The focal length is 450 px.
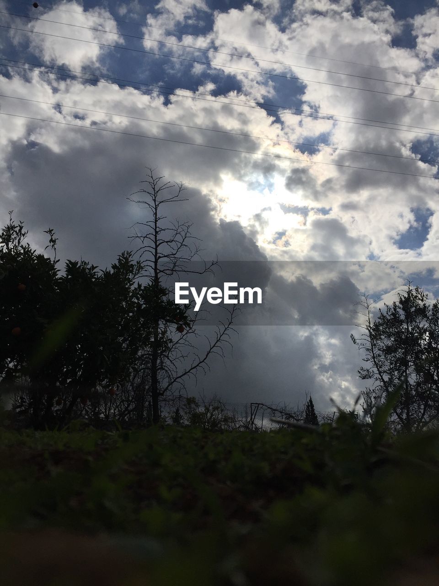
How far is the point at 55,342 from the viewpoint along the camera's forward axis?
7.21 meters

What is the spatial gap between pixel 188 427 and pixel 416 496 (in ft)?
8.21

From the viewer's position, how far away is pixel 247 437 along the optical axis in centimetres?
292

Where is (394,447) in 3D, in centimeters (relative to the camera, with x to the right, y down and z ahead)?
(83, 73, 214)

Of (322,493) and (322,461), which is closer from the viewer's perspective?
(322,493)

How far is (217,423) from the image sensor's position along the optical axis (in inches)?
366

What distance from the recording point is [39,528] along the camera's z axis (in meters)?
1.27

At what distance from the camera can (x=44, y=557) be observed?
3.04 feet

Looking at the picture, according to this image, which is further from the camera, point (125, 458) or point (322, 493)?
point (125, 458)

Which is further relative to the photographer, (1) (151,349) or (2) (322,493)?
(1) (151,349)

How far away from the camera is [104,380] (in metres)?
8.30

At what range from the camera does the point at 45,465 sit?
6.98 ft

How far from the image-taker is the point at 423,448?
1.73 meters

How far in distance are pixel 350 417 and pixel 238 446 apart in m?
0.63

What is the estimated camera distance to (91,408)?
11266mm

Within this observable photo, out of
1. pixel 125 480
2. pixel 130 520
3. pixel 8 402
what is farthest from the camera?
pixel 8 402

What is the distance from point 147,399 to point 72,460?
10.5 meters

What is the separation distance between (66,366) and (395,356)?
1376 cm

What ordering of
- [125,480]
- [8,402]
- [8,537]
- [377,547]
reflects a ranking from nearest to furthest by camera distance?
[377,547]
[8,537]
[125,480]
[8,402]

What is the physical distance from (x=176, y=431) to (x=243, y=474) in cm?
121

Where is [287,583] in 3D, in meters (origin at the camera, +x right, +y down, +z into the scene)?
(0.13, 0.55, 0.86)

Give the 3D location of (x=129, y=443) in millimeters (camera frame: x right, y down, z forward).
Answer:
(-475, 793, 2387)

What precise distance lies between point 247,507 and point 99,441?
1.55 meters
